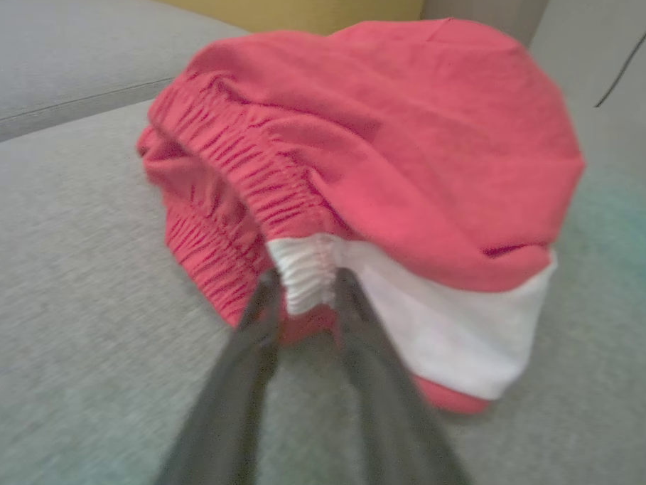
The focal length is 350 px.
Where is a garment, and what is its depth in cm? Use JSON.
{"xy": [361, 149], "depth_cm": 10.3}
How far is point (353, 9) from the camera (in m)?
0.578
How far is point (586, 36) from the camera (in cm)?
77.0
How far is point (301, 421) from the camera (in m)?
0.099
